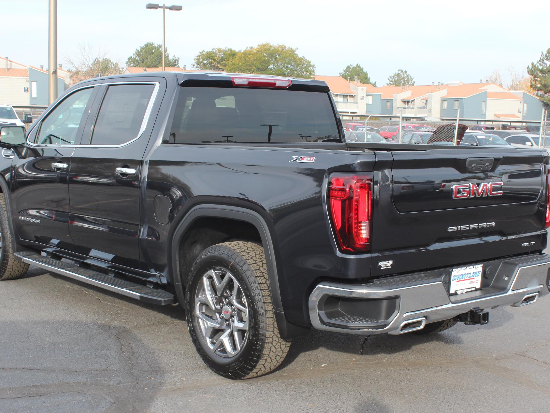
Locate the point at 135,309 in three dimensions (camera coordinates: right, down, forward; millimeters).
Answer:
(-1235, 909, 5468)

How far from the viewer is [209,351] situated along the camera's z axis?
4.05 meters

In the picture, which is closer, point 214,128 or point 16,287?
point 214,128

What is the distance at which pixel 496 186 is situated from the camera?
373cm

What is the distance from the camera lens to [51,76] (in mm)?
14982

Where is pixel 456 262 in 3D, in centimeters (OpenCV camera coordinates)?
(106, 33, 367)

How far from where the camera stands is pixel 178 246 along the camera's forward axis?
4.22m

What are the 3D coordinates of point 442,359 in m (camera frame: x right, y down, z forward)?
(1.19, 1.09, 4.44)

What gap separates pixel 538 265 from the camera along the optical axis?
395cm

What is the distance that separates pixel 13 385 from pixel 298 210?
2.09 meters

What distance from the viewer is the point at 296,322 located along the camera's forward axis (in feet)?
11.7

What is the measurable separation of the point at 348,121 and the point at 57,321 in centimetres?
3970

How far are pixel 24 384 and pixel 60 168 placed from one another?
6.45 ft

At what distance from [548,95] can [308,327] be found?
2588 inches

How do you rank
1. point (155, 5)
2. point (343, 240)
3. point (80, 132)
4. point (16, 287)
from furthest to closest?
point (155, 5), point (16, 287), point (80, 132), point (343, 240)

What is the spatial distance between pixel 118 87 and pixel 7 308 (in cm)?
219

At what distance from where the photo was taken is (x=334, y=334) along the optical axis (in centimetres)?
497

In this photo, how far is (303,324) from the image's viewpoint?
3538mm

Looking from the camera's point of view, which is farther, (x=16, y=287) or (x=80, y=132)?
(x=16, y=287)

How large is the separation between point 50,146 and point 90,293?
1.49m

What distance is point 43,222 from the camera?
5.49 metres

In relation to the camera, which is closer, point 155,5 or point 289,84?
point 289,84

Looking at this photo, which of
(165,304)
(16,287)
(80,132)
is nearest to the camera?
(165,304)
